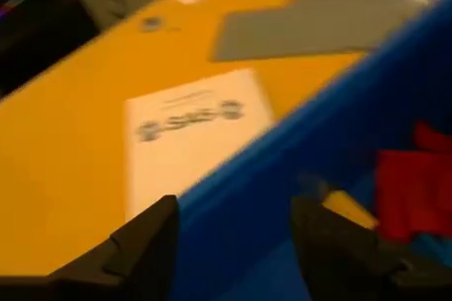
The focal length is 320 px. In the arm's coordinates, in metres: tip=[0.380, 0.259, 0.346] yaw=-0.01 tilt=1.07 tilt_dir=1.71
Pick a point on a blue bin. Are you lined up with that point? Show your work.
Blue bin: pixel (442, 76)
Spot straight below the gripper: below the picture
Offset right in the picture ≈ 0.226 m
Offset up in the picture ≈ 0.263 m
Picture right, in the arm's axes = (cos(yaw), sin(yaw)) = (cos(-0.01), sin(-0.01)) = (1.000, -0.010)
Picture up, in the arm's axes = (-sin(yaw), cos(yaw)) = (0.010, 1.000)
Move = offset right × picture right + offset up × picture up = 0.226 × (1.000, -0.010) + 0.263 × (0.010, 1.000) = (0.229, 0.261) m
Goal = tip + move = (0.380, 0.259) + (0.229, 0.261) = (0.609, 0.520) m
Length of the move = √(0.229² + 0.261²) = 0.347 m
Lined up (within 0.02 m)? 0.347 ≥ 0.02, so no
